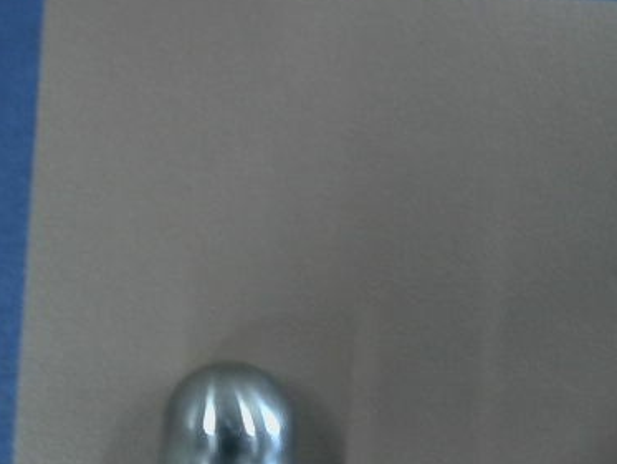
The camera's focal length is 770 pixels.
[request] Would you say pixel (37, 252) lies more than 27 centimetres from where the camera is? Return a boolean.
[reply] False
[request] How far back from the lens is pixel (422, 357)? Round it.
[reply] 15 centimetres
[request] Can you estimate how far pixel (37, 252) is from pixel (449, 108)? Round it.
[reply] 8 centimetres
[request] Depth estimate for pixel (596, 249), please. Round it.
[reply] 15 centimetres
